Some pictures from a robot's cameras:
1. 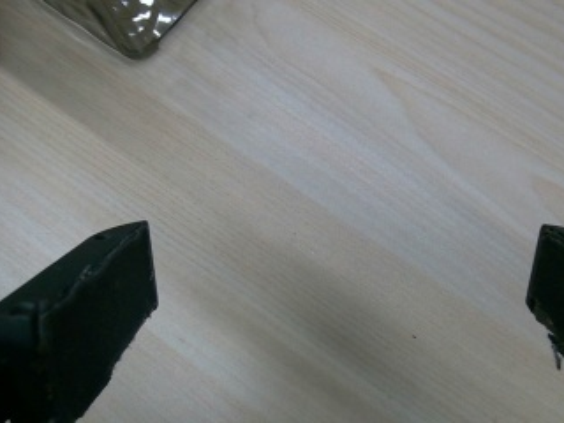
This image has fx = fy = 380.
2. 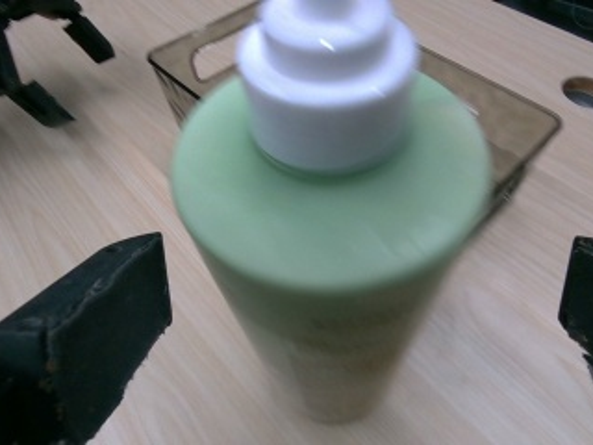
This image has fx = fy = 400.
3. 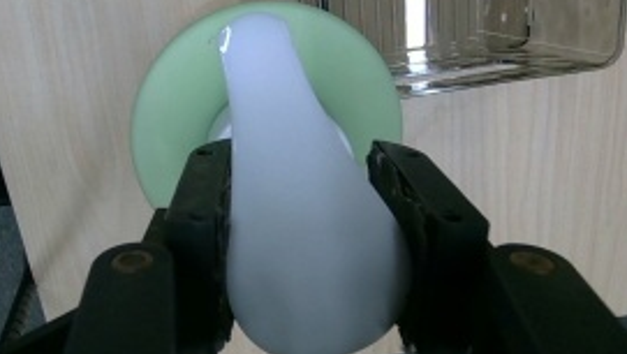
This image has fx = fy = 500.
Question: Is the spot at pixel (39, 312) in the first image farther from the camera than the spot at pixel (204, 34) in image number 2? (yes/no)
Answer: no

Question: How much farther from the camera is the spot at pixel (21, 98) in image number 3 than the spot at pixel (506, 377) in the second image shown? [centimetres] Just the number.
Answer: 6.1

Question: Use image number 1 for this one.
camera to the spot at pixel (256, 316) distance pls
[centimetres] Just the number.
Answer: 15.5

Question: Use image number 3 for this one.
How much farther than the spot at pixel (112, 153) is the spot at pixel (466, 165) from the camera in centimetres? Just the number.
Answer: 5.0

